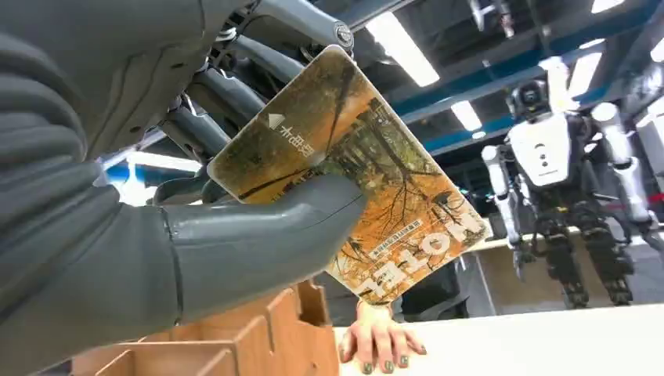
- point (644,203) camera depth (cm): 120.6
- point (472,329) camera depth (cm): 45.6
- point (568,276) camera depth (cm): 143.7
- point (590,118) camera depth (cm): 133.4
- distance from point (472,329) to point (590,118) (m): 1.297
